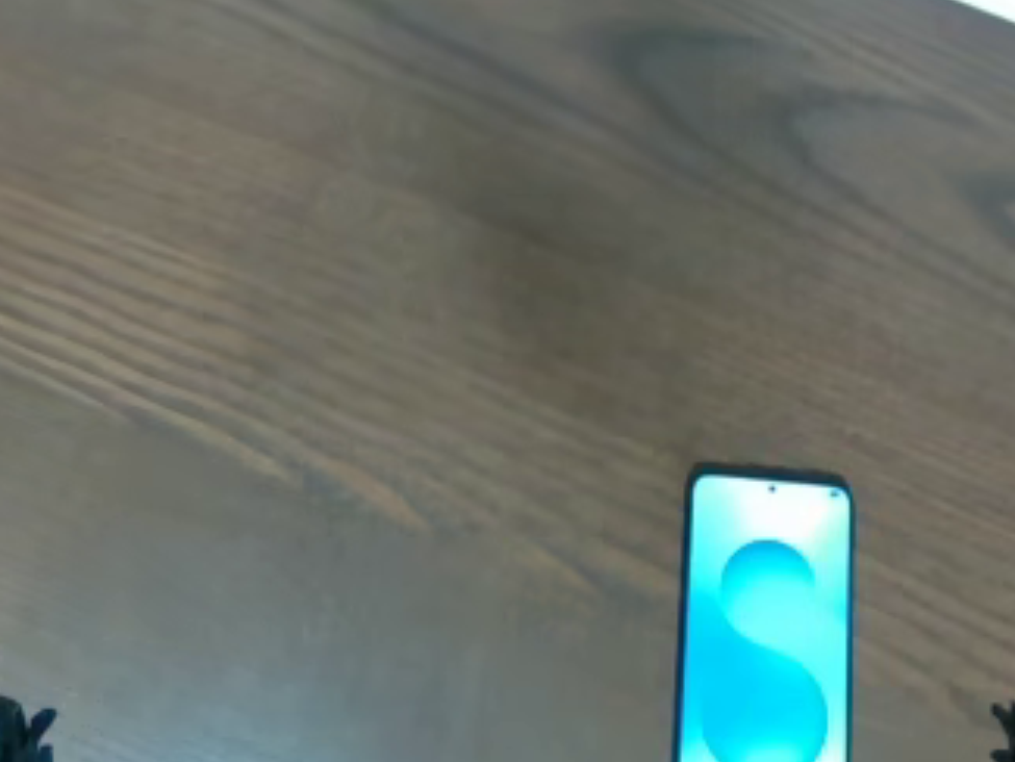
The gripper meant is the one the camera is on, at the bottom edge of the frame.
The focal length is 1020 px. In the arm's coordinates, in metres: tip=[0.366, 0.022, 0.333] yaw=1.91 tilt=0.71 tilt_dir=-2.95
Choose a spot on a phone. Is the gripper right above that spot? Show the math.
Phone: at (769, 519)
Where the gripper would land: (398, 679)
Offset right in the picture ≈ 0.159 m
Offset up in the picture ≈ 0.069 m
Picture right, in the arm's axes = (cos(yaw), sin(yaw)) = (cos(1.91), sin(1.91)) = (-0.333, 0.943)
Picture up, in the arm's axes = (-sin(yaw), cos(yaw)) = (-0.943, -0.333)
Move = offset right × picture right + offset up × picture up = 0.159 × (-0.333, 0.943) + 0.069 × (-0.943, -0.333) = (-0.118, 0.127) m
Target = tip + move = (0.366, 0.022) + (-0.118, 0.127) = (0.248, 0.149) m
Distance to move = √((-0.118)² + 0.127²) = 0.173 m
Lined up (within 0.02 m)? 0.173 ≥ 0.02, so no
